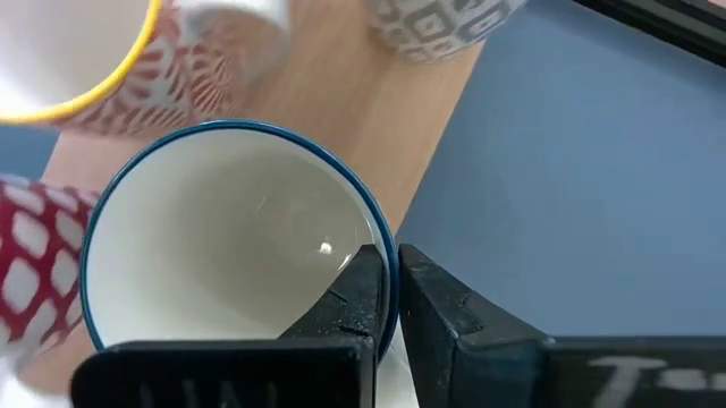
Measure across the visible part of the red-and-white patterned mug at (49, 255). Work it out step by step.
True size ≈ 6.6 cm
Opposite edges: (49, 185), (49, 346)
Size in pixels = 346 − 185 = 161 px
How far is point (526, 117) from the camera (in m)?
0.246
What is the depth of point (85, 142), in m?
0.206
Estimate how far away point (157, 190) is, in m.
0.114
